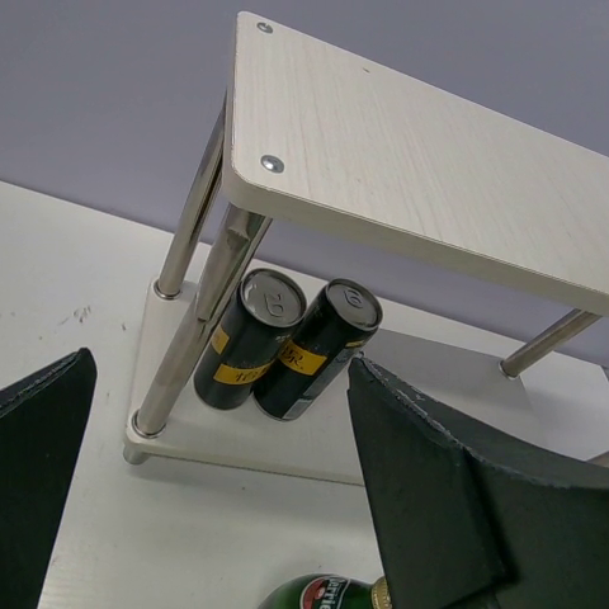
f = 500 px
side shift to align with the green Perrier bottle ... Right 58 mm.
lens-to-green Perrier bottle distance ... 361 mm.
